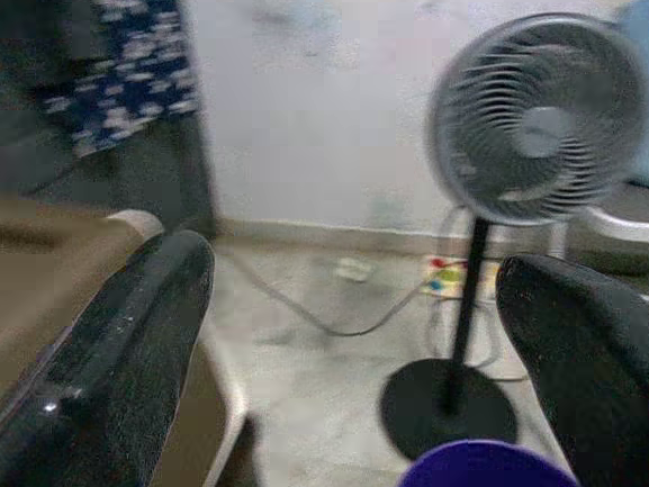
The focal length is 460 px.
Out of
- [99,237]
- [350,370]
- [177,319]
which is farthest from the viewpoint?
[350,370]

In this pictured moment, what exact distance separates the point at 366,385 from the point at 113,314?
3.365 ft

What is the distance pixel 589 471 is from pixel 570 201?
0.581m

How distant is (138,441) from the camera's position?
0.222ft

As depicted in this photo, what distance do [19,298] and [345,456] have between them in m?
0.782

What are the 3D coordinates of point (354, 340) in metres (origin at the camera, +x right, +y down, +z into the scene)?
(0.075, 0.243, 1.151)

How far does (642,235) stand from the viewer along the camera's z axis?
872 mm

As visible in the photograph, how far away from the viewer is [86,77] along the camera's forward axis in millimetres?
827

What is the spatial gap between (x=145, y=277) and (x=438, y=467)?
0.646 meters

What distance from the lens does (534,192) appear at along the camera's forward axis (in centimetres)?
58.3

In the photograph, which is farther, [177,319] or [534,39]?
[534,39]

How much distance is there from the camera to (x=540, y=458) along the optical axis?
1.963 ft

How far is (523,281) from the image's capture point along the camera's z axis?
9.3cm

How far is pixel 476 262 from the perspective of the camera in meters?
0.754

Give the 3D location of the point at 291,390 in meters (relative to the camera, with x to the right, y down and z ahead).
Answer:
(-0.074, 0.329, 1.023)

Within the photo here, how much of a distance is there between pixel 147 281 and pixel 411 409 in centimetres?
96.2

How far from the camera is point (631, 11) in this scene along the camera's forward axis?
0.980m

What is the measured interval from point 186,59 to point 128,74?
14.7 centimetres

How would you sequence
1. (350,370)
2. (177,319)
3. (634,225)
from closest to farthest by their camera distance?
(177,319), (634,225), (350,370)

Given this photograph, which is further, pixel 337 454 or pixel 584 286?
pixel 337 454

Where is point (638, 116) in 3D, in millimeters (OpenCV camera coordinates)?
(370, -150, 532)

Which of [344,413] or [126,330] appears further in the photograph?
[344,413]

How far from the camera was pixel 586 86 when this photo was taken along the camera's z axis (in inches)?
20.78
